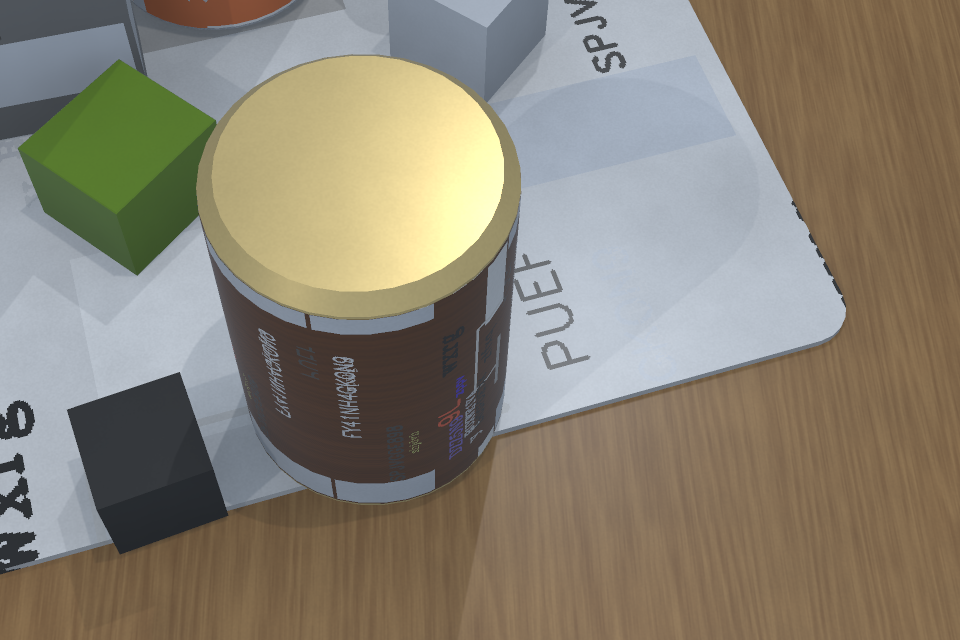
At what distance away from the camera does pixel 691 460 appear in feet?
1.35

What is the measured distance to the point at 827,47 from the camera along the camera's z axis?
493mm

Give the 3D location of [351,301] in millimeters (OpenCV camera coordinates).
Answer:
(-28, -4, 306)

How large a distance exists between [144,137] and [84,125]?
0.061 ft

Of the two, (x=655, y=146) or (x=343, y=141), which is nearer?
(x=343, y=141)

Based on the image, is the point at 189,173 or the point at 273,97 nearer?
the point at 273,97

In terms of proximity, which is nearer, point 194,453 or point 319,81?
point 319,81

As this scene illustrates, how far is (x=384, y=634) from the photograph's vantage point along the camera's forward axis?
0.38m

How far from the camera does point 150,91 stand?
42.9 cm

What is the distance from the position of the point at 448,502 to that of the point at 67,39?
181 mm

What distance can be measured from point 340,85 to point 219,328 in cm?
11.8

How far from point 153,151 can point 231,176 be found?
4.22 inches

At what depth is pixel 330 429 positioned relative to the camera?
35.6 cm

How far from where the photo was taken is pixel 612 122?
0.47m

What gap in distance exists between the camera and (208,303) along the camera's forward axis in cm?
43.1

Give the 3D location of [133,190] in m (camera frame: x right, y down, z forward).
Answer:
(-0.100, -0.037, 0.411)

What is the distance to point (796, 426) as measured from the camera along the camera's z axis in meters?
0.42
